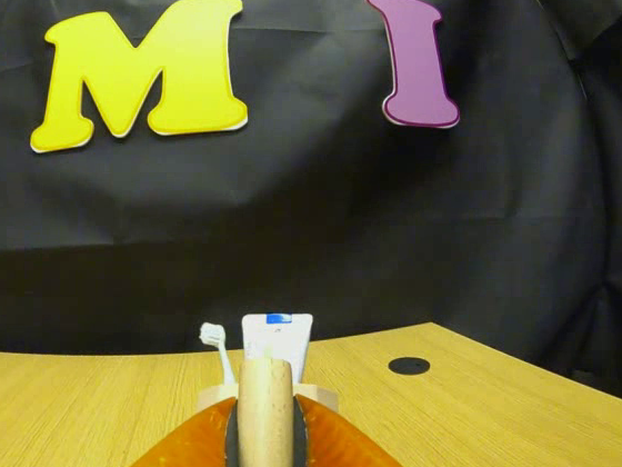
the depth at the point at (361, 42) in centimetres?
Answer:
The point at (361, 42) sits about 40.7 cm away.
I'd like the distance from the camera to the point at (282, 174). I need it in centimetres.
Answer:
It's about 41.7 cm away.
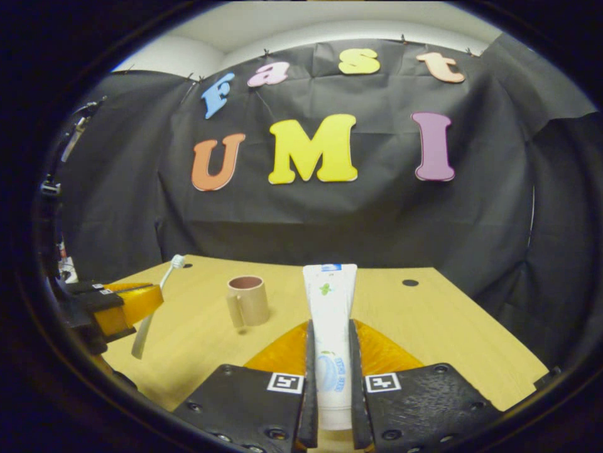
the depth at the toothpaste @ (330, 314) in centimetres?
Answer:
The toothpaste @ (330, 314) sits about 13.6 cm away.
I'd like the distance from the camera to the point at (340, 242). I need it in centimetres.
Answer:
It's about 70.7 cm away.
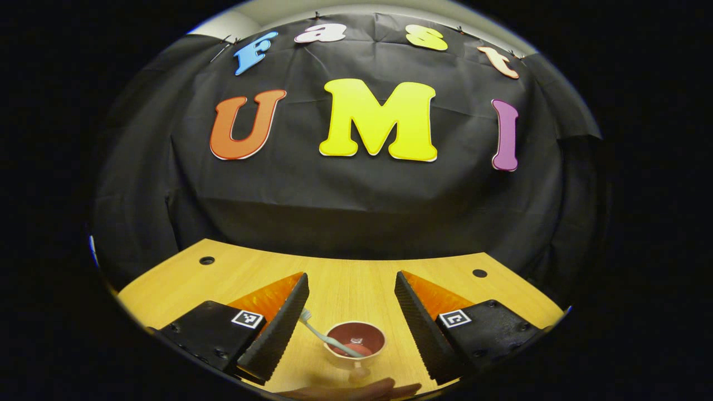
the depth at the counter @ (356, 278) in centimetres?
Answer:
The counter @ (356, 278) sits about 40.8 cm away.
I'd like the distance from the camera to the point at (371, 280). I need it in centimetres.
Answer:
It's about 40.1 cm away.
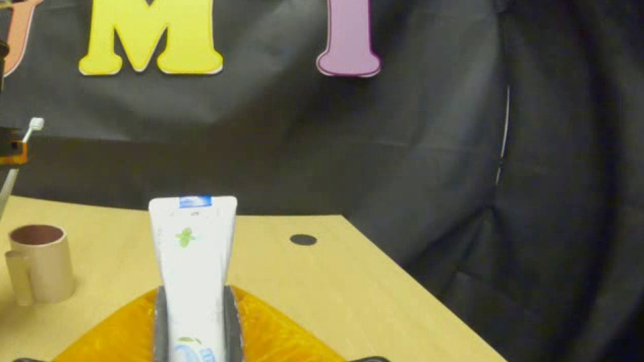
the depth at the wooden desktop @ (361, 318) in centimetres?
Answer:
The wooden desktop @ (361, 318) sits about 35.8 cm away.
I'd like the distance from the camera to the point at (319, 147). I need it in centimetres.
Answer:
It's about 70.9 cm away.
